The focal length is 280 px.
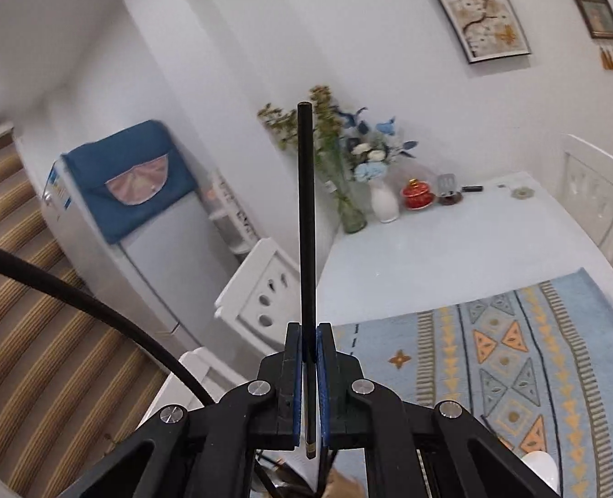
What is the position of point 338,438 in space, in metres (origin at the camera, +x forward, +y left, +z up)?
(0.065, -0.009, -0.052)

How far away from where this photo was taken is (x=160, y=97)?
1040 mm

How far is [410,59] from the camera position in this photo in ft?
2.422

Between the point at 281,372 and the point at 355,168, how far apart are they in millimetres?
907

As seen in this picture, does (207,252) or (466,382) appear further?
(207,252)

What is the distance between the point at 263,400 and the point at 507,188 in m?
1.032

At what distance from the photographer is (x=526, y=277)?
46.9 cm

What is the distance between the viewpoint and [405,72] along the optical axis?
76.9 cm

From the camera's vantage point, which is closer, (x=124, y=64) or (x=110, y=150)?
(x=110, y=150)

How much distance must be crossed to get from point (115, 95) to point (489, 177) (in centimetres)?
177.5

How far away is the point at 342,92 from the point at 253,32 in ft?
1.363

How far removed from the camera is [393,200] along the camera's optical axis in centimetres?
94.0

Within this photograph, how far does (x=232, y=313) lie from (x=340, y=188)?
57.2 centimetres

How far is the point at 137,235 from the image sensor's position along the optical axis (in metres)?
0.936

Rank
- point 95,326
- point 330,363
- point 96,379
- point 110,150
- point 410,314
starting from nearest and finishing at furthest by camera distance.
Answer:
point 330,363, point 410,314, point 110,150, point 96,379, point 95,326

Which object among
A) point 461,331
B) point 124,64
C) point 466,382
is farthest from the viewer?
point 124,64

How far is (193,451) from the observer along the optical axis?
6.0 centimetres

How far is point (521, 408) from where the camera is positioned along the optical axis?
272 mm

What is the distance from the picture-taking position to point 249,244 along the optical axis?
1.063 m

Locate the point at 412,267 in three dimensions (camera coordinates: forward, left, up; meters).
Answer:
(0.706, -0.281, -0.046)

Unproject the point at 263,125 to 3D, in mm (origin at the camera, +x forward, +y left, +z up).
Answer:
(837, 135, 398)

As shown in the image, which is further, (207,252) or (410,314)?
(207,252)

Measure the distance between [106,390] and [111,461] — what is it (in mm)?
1624
